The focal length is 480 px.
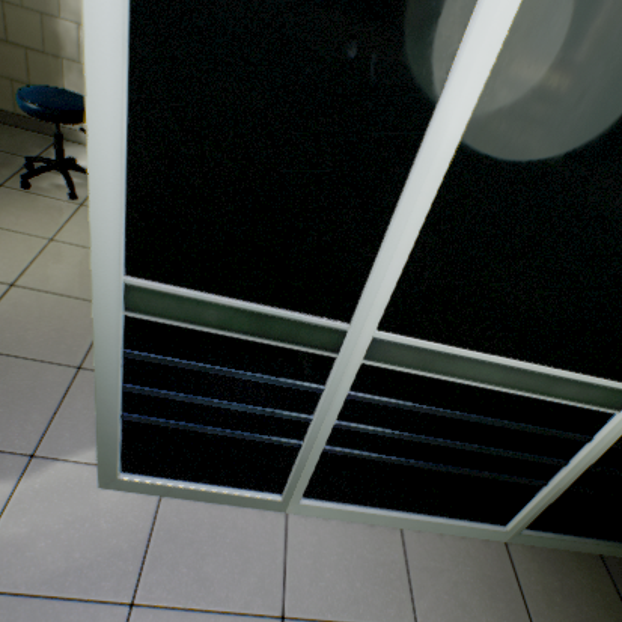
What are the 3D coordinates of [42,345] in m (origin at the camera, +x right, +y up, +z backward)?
(-1.25, -0.18, -2.30)

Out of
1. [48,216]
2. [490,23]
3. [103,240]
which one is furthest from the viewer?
[48,216]

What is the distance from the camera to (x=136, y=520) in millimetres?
1730

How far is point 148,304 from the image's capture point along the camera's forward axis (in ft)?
4.37

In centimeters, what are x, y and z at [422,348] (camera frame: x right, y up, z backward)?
(33, -12, -142)

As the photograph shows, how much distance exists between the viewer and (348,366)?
1.44m

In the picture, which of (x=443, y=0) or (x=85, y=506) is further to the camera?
(x=85, y=506)

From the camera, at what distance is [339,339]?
140 centimetres

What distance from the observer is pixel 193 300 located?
1.32 m

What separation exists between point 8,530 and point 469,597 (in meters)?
1.70

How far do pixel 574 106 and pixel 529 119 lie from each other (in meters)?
0.09

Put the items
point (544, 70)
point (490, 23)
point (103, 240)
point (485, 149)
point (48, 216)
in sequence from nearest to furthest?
point (490, 23)
point (544, 70)
point (485, 149)
point (103, 240)
point (48, 216)

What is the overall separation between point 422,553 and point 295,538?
0.54 m

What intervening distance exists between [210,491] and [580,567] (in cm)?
168

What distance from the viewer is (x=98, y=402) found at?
153 centimetres

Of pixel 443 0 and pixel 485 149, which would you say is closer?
pixel 443 0

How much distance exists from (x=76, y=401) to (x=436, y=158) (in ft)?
5.87

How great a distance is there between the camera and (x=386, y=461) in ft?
5.69

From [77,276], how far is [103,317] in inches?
64.2

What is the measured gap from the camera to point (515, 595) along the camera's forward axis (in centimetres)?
185

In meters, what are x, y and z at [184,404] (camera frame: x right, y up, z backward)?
(-0.41, -0.31, -1.57)

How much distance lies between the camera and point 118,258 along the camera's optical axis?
1229 mm

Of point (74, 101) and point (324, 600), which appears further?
point (74, 101)
